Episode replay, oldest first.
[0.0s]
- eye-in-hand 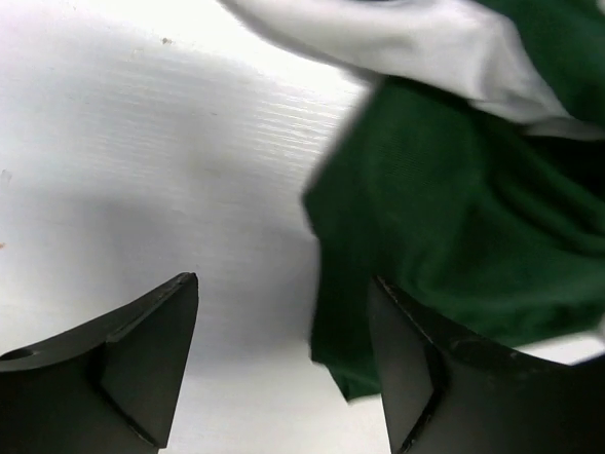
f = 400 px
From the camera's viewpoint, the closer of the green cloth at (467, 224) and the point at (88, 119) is the point at (88, 119).
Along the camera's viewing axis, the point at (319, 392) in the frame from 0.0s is 0.210 meters out.
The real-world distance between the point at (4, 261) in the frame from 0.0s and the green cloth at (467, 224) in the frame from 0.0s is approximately 0.186 meters.
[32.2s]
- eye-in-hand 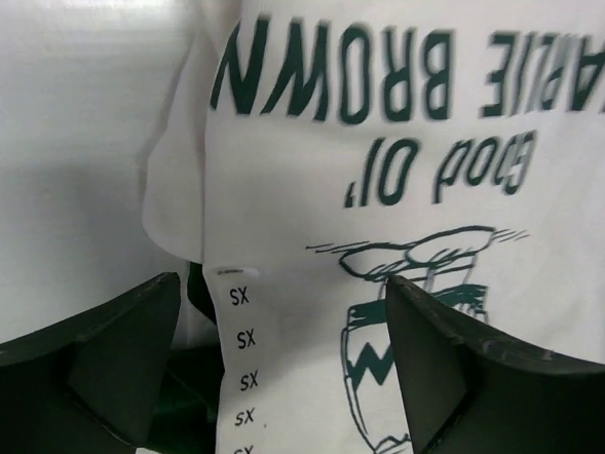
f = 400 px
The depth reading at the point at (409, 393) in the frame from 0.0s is 0.093 meters.
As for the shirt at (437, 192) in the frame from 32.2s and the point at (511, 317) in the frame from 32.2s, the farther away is the point at (511, 317) in the frame from 32.2s.
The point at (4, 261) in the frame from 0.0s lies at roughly 0.154 meters from the camera.
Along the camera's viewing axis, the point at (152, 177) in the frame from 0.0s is 0.150 meters out.
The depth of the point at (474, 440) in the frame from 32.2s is 0.075 meters.
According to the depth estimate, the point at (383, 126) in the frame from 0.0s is 0.153 meters from the camera.
